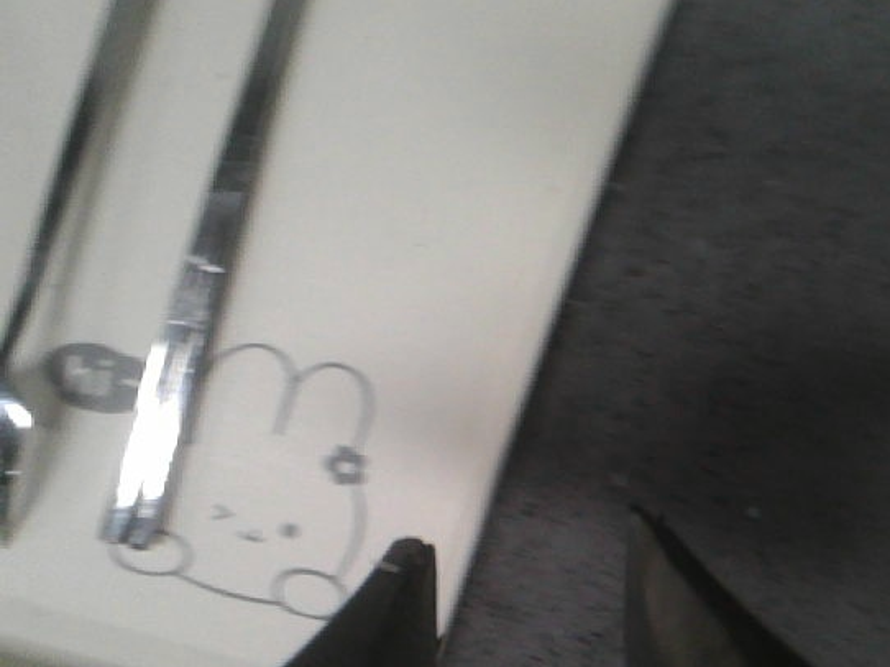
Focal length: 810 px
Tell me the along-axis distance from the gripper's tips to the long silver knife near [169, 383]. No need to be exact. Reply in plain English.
11 centimetres more.
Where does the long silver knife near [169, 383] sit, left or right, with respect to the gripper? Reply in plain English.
left
